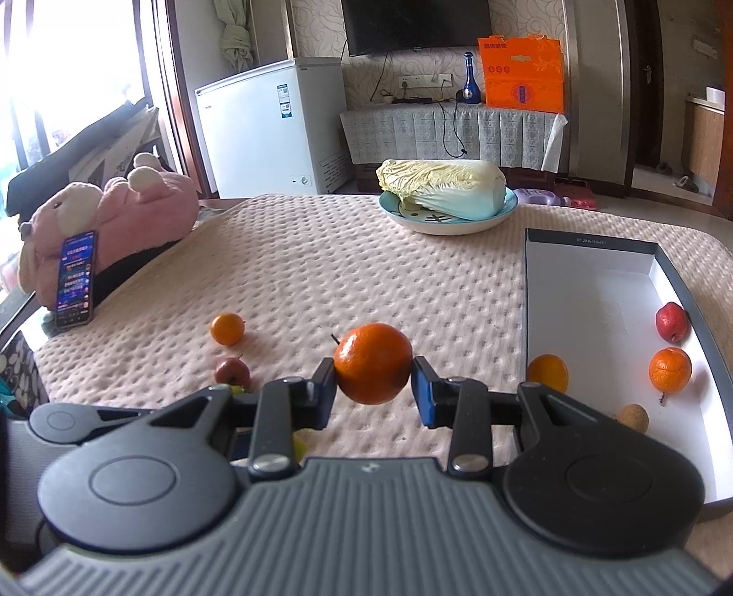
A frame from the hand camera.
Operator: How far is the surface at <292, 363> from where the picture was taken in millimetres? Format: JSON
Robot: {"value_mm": 280}
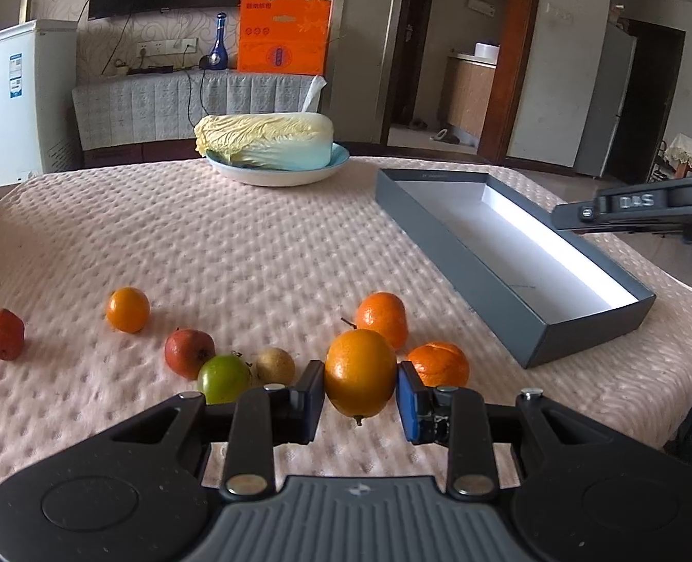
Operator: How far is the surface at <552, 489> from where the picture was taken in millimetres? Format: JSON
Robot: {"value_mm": 53}
